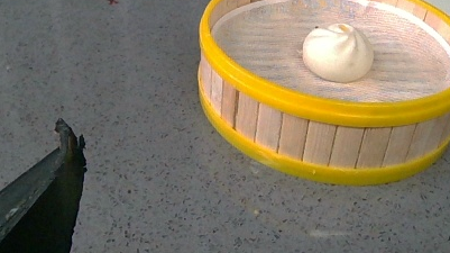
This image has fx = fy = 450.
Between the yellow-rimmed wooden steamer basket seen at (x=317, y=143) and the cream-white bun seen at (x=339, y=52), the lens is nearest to the yellow-rimmed wooden steamer basket.
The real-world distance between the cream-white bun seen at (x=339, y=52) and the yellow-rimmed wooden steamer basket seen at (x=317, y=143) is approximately 0.090 meters.
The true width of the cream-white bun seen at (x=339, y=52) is 0.056 meters.
